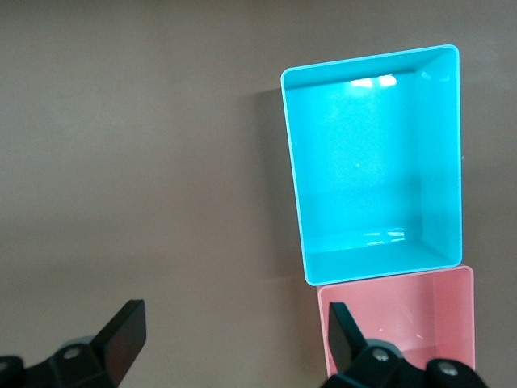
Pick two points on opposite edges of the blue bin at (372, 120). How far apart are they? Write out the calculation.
Real size ≈ 25.2 cm
Edge pixels: (293, 176), (460, 155)
Size in pixels = sqrt((460 - 293)^2 + (176 - 155)^2) = 168 px
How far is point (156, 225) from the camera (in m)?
0.565
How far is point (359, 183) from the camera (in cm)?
55.0
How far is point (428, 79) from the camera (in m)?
0.485
